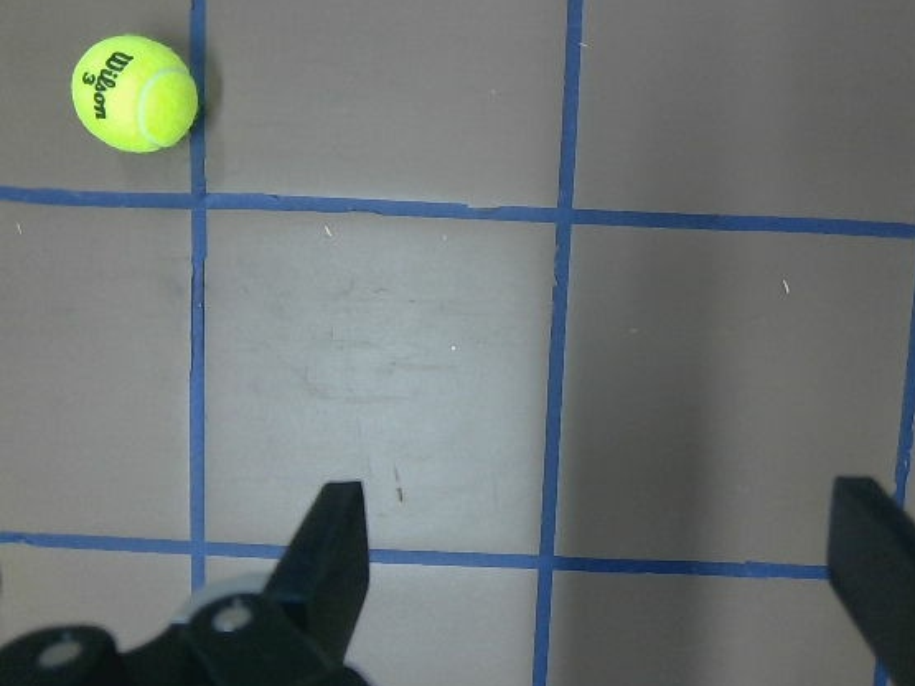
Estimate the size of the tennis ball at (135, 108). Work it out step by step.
Actual span ~ 6.8 cm
Opposite edges: (135, 35), (135, 152)
Apparent span = 152 - 35 = 117 px
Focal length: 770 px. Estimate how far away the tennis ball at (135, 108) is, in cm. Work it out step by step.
Distance from the camera = focal length * actual span / apparent span = 770 * 6.8 / 117 = 44.8 cm
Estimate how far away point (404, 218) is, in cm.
50.4
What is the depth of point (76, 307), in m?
0.51
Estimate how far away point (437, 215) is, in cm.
50.4
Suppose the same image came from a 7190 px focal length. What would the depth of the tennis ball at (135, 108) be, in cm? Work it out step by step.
Distance from the camera = focal length * actual span / apparent span = 7190 * 6.8 / 117 = 417.9 cm
